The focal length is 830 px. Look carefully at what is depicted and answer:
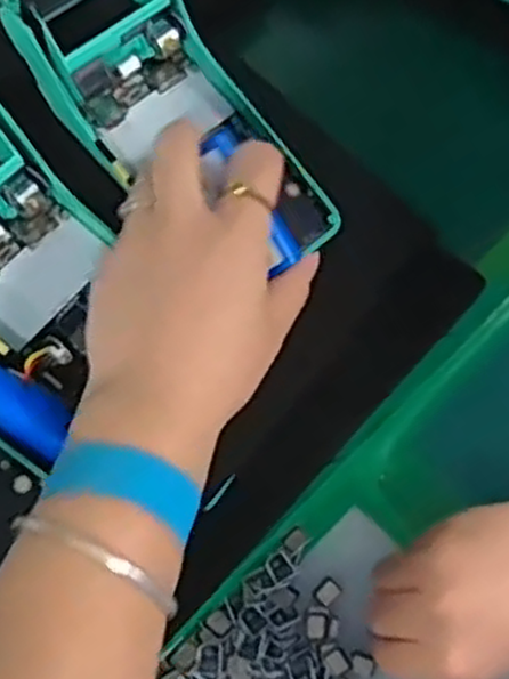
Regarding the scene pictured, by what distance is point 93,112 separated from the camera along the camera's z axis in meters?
0.440

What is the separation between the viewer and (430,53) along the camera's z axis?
625 mm

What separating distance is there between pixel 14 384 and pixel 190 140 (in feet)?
0.427

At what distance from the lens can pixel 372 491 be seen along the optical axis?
450 millimetres

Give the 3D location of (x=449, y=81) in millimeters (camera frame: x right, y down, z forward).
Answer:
(145, -191, 626)

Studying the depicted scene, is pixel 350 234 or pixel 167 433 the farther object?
pixel 350 234

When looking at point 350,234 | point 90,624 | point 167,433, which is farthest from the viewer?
point 350,234

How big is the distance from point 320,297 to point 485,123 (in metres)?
0.236

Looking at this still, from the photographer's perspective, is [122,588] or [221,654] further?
[221,654]

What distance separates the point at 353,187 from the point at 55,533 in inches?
10.46

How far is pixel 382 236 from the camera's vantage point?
0.471 m

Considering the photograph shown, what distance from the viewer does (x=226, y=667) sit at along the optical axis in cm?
41.0

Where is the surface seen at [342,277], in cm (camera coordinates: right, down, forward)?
(5.1, -3.5, 48.1)

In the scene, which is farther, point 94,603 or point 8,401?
point 8,401

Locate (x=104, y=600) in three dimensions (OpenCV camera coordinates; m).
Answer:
(-0.049, 0.086, 0.274)

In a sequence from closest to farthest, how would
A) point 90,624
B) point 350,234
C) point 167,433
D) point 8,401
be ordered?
point 90,624
point 167,433
point 8,401
point 350,234

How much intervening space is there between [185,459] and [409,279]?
19.7 cm

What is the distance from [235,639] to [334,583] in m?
0.058

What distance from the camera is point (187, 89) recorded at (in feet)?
1.459

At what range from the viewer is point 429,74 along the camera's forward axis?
635mm

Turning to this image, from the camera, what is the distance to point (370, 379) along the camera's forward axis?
49.0cm

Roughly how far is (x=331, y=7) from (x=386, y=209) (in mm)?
261

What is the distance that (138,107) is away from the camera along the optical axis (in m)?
0.440
